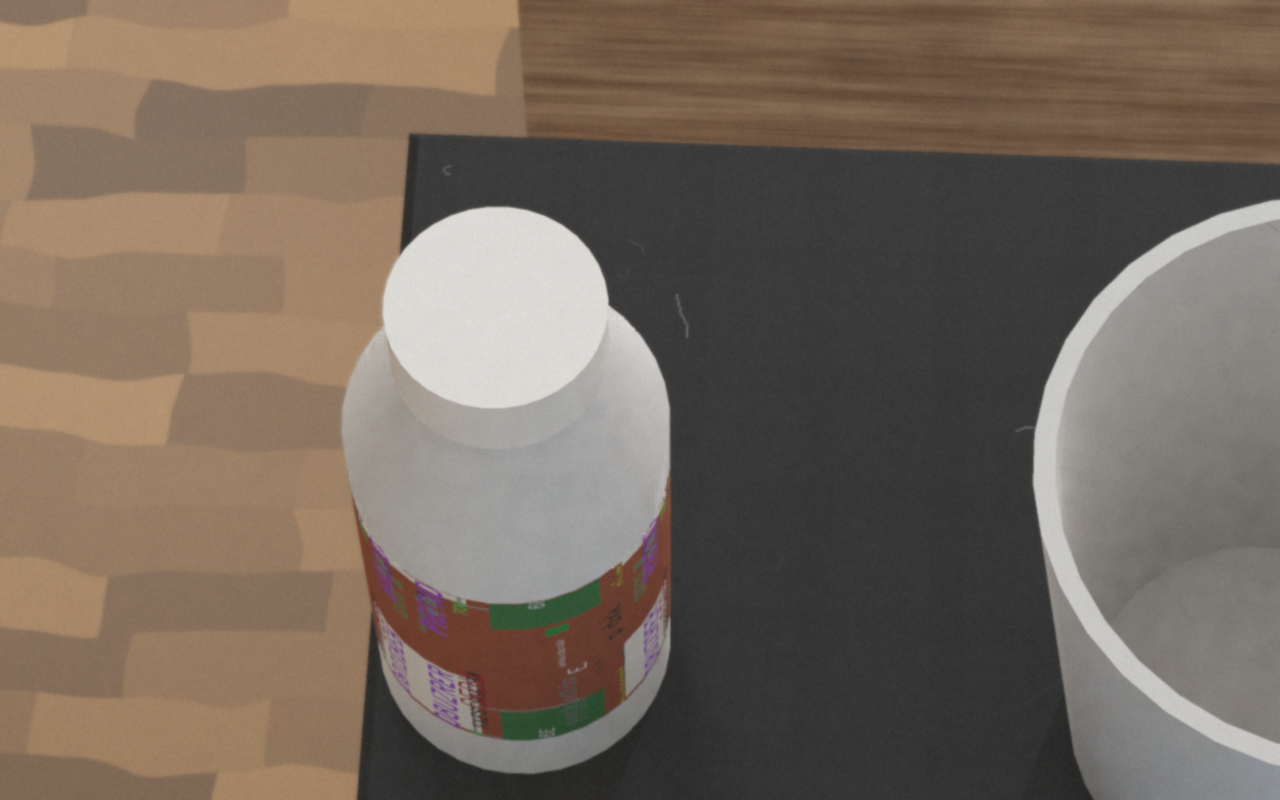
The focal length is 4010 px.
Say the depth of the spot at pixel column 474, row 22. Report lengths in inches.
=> It's roughly 64.5 inches from the lens.
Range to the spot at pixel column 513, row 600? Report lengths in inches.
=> Looks like 22.3 inches.
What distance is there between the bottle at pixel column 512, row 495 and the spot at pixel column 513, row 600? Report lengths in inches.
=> Around 1.0 inches, point to point.
